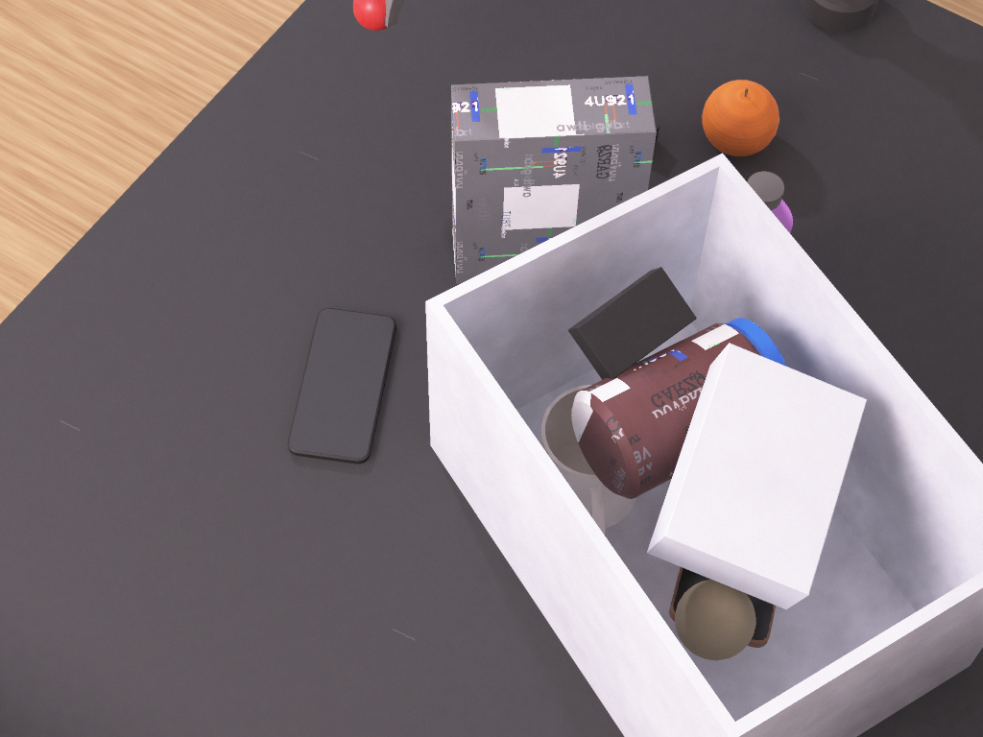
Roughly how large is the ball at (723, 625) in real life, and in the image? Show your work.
Real size ≈ 5.5 cm
Edge pixels: (677, 606), (752, 637)
Apparent size = √((752 − 677)² + (637 − 606)²) = 81 px
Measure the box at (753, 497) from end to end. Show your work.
Real size ≈ 15.9 cm
Edge pixels: (724, 584), (796, 370)
Apparent size = √((796 − 724)² + (584 − 370)²) = 226 px
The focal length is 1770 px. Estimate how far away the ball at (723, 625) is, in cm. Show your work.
Depth = focal length × real size / apparent size = 1770 × 5.5 / 81 = 120.2 cm
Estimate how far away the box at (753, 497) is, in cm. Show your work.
Depth = focal length × real size / apparent size = 1770 × 15.9 / 226 = 124.5 cm
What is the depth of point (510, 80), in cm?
165.6
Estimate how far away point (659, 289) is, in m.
1.299
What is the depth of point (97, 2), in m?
2.499
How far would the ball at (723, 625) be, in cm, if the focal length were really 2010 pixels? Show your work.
Depth = focal length × real size / apparent size = 2010 × 5.5 / 81 = 136.5 cm
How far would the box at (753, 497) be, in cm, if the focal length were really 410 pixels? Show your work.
Depth = focal length × real size / apparent size = 410 × 15.9 / 226 = 28.8 cm
